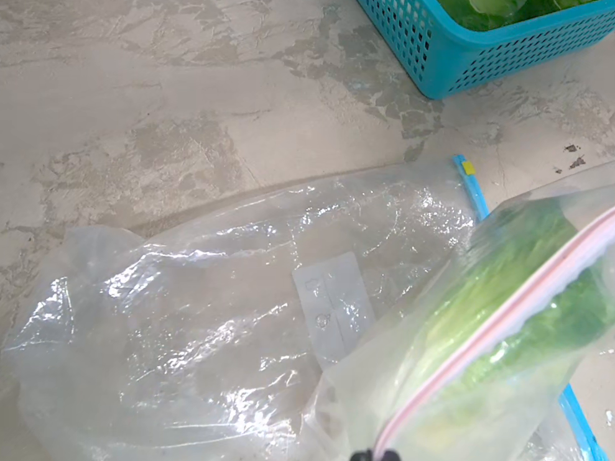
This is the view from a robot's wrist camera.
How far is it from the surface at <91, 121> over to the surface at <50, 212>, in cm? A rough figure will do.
Somewhere around 8 centimeters.

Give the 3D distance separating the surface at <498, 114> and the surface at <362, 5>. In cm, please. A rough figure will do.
I get 19 centimeters.

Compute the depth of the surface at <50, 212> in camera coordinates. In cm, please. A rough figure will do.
Around 33 centimeters.

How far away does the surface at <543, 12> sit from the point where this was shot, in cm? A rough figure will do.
The depth is 40 centimeters.

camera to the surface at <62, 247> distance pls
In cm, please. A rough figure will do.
32 centimeters or so.

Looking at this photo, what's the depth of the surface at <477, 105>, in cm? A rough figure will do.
42 centimeters from the camera.

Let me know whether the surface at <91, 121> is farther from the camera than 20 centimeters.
yes

